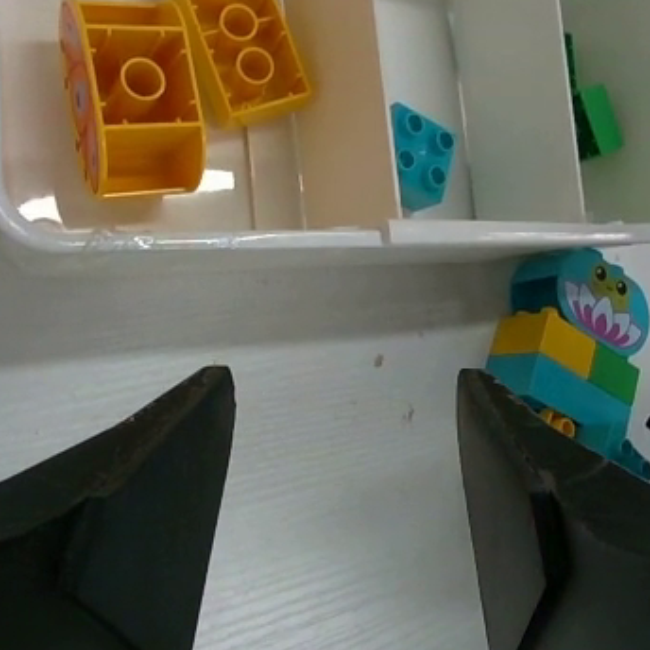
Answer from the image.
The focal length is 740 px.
Input: To push the yellow brick at (541, 331) away from the yellow lego at (248, 61), which side of the yellow brick at (541, 331) does my hand go on, left or right, from the camera's view?
Output: left
Input: If a push sent the yellow brick at (541, 331) sliding away from the yellow lego at (248, 61), which direction would it head from the camera's viewpoint, left or right?
Output: right
